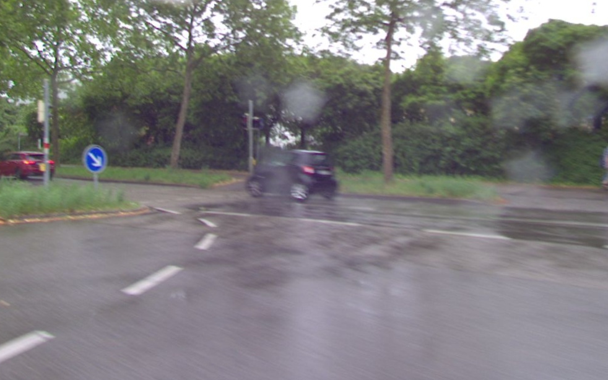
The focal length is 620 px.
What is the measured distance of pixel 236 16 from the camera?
84.2 feet

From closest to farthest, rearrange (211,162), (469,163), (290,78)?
1. (469,163)
2. (290,78)
3. (211,162)

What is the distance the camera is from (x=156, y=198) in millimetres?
19984

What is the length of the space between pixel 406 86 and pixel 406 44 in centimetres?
604

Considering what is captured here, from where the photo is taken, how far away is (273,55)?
1037 inches

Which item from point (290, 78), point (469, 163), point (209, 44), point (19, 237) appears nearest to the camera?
point (19, 237)

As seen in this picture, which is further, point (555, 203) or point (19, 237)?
point (555, 203)

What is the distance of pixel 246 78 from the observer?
31.8 m

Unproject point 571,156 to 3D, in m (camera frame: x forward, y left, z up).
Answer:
(23.31, -9.90, 1.25)

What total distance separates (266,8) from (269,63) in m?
3.39

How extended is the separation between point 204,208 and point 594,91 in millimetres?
15729

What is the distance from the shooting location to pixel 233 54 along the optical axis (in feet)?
100

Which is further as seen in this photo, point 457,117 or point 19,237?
point 457,117

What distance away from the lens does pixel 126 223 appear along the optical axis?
12499 millimetres

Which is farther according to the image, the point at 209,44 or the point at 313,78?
the point at 313,78

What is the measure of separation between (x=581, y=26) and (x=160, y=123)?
81.1ft

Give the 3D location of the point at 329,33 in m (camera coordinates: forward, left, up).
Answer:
(23.62, -0.97, 5.92)

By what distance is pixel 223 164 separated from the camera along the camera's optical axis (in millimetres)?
35140

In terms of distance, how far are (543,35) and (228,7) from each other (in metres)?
12.8

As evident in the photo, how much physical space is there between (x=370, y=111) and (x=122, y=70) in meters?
13.5

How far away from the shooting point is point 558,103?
2389 cm

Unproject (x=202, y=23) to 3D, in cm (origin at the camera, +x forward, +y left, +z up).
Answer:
(2823, 479, 756)

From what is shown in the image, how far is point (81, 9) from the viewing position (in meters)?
35.3
